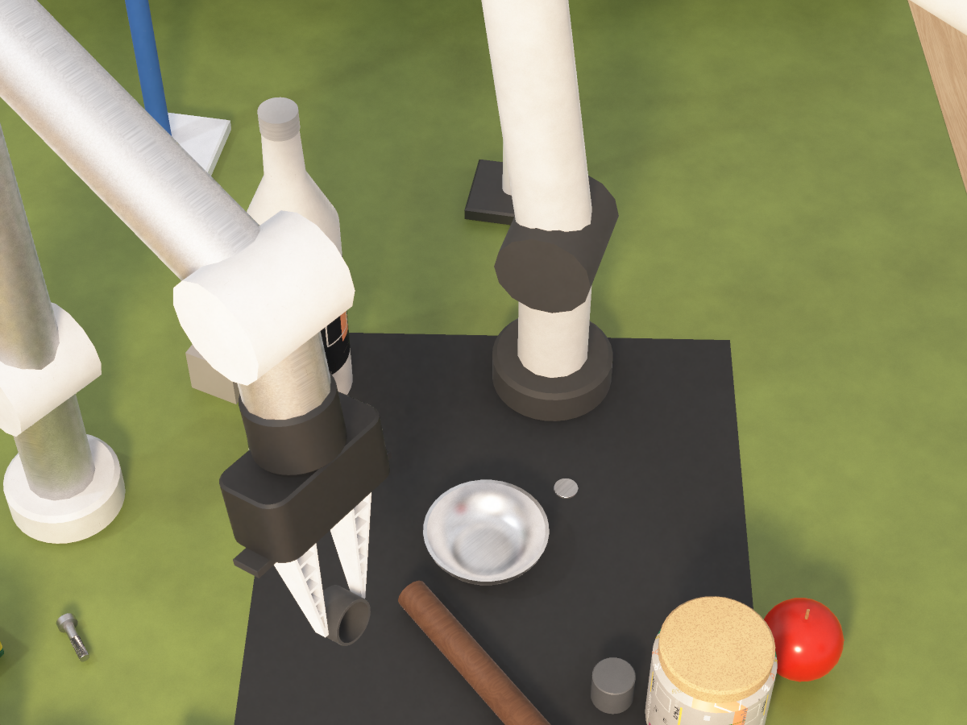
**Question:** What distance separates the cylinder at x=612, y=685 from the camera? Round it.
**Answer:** 1.3 meters

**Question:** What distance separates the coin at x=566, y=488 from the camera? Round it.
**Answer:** 1.5 meters

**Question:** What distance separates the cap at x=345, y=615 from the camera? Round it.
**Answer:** 1.2 meters

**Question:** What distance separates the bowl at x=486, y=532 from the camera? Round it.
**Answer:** 1.4 meters

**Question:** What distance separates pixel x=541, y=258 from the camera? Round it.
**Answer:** 1.4 meters

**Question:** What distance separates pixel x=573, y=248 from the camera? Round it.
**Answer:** 1.4 meters

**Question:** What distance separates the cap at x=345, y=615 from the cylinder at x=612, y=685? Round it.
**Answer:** 0.2 meters

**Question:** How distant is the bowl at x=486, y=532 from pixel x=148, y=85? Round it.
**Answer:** 0.6 meters

